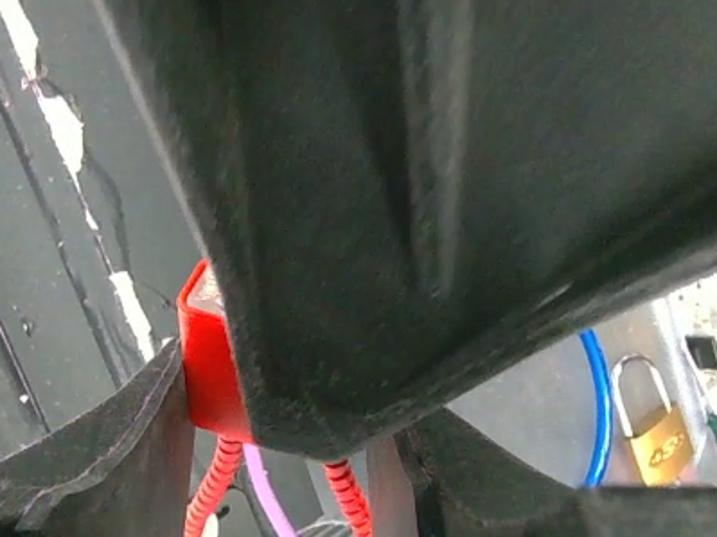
Question: From the camera, how far is the point at x=457, y=352? Give it in mm. Write numbers in words.
Answer: Seventy-five millimetres.

Question: Which object has the greater depth, the point at x=146, y=404 or the point at x=584, y=273?
Answer: The point at x=146, y=404.

Question: Give me the depth of the point at x=31, y=478. Give it in mm. Write numbers in words.
Answer: Seventy-five millimetres.

